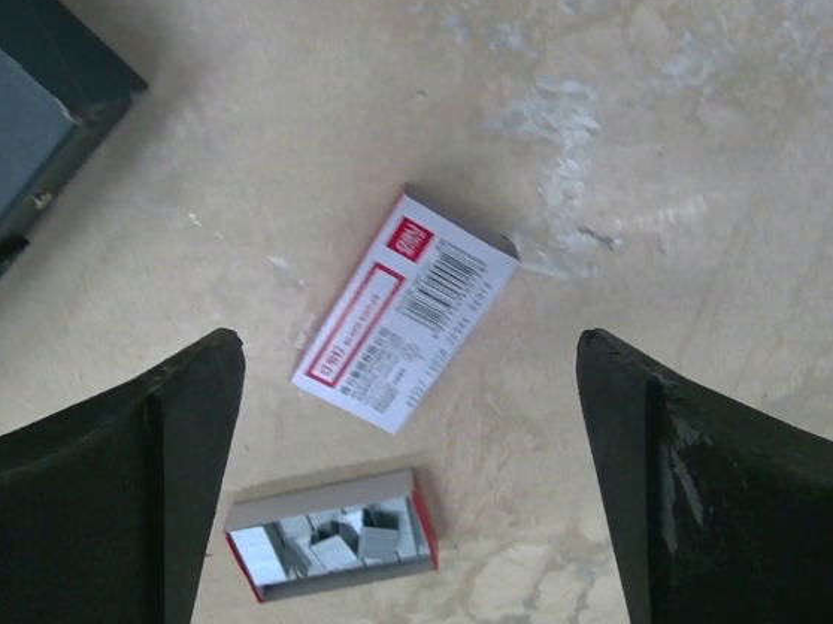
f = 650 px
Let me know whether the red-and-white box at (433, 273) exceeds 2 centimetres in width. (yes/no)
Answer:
Yes.
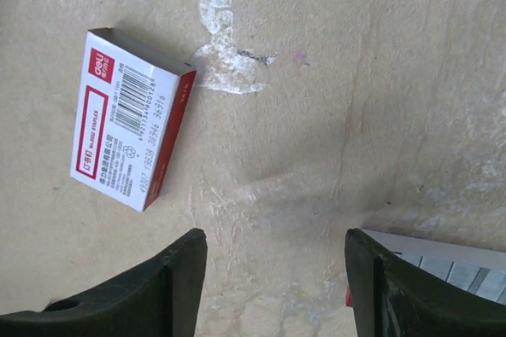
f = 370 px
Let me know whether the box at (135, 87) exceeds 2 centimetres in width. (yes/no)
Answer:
Yes.
